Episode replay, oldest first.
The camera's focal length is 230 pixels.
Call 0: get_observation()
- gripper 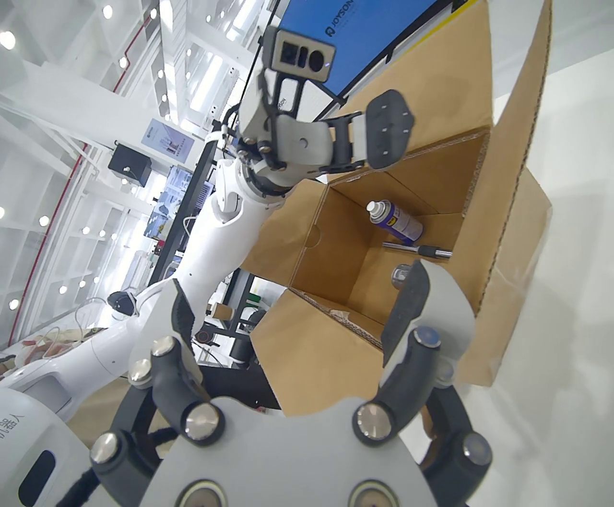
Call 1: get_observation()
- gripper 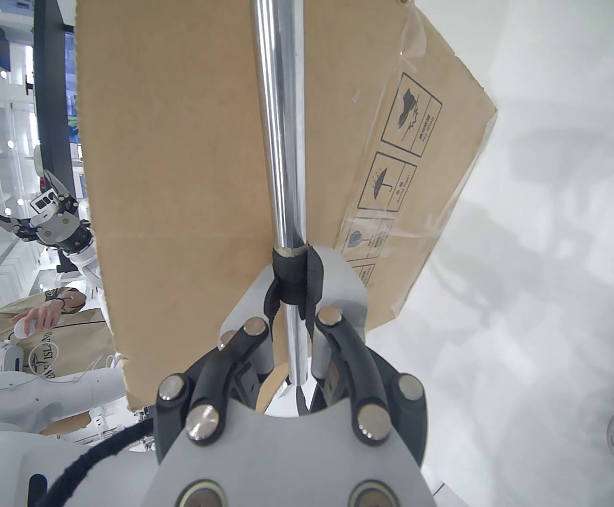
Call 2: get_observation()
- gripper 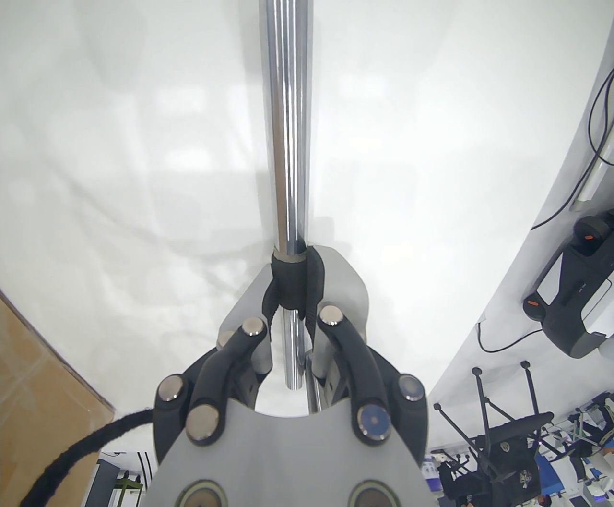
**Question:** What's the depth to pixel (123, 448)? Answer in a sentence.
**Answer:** Judging by eye, pixel (123, 448) is 30.8 centimeters from the camera.

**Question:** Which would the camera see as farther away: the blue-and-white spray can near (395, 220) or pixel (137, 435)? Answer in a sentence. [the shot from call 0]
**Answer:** In terms of distance to the camera, between the blue-and-white spray can near (395, 220) and pixel (137, 435) the larger belongs to the blue-and-white spray can near (395, 220).

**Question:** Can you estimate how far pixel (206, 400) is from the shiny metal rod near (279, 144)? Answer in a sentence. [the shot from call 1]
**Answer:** A straight line from the shiny metal rod near (279, 144) to pixel (206, 400) would be 8.3 centimeters long.

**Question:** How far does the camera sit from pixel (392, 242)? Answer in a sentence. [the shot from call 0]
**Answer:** The depth at pixel (392, 242) is 47.6 centimeters.

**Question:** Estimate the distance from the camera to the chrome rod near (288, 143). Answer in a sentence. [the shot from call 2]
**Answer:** The camera is separated from the chrome rod near (288, 143) by 8.5 centimeters.

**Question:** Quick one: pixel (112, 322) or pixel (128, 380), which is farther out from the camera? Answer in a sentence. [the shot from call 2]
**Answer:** Comparing pixel (128, 380) with pixel (112, 322), the object at greater depth is pixel (128, 380).

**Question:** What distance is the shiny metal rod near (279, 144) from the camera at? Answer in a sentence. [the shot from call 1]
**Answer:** The distance from the camera to the shiny metal rod near (279, 144) is 8.3 centimeters.

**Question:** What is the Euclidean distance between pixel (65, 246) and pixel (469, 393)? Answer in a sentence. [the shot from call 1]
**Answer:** The 3D distance between pixel (65, 246) and pixel (469, 393) comes to 68.6 centimeters.

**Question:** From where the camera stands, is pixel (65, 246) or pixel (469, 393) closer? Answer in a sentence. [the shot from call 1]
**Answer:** Between pixel (65, 246) and pixel (469, 393), the one more in the foreground is pixel (469, 393).

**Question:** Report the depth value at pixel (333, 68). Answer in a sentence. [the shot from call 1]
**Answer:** From where the picture was taken, pixel (333, 68) is about 10.0 centimeters away.

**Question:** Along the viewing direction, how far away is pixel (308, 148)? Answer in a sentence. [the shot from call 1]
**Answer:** Seen from the camera, pixel (308, 148) lies at a depth of 11.3 centimeters.

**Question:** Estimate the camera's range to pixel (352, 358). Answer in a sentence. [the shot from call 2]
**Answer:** The estimated depth of pixel (352, 358) from the camera is 7.0 centimeters.

